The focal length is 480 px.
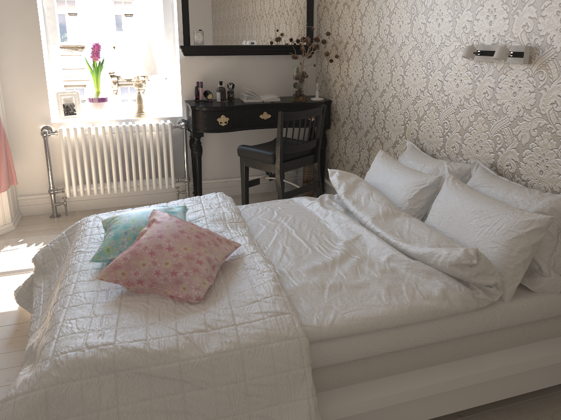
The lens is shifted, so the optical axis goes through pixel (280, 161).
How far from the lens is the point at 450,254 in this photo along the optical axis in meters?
1.61

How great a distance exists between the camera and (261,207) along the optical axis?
7.88 feet

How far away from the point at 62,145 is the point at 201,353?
2633 millimetres

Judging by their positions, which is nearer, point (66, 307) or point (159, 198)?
point (66, 307)

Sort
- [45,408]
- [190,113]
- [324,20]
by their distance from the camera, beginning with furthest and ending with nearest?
[324,20]
[190,113]
[45,408]

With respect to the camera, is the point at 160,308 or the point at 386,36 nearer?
the point at 160,308

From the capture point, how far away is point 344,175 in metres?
2.49

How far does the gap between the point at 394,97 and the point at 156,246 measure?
1844 millimetres

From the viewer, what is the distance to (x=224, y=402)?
126 centimetres

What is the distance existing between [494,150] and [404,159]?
1.63 ft

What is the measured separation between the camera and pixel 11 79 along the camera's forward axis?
11.2 feet

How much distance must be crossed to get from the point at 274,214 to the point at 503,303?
106 centimetres

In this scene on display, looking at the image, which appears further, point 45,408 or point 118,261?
point 118,261

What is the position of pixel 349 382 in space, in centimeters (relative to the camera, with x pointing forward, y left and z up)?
(146, -21, -67)

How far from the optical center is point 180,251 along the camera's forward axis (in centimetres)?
156

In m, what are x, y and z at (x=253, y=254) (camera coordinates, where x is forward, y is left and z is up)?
(1.76, 0.10, -0.34)

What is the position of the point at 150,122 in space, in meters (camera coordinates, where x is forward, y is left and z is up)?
(3.65, 0.98, 0.29)

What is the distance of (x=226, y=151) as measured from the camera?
4.00m

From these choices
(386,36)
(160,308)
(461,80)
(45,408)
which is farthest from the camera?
(386,36)

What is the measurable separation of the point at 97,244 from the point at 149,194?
199 centimetres

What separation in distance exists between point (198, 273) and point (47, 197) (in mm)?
2608

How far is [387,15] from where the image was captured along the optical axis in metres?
2.91

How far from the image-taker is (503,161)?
6.87 feet
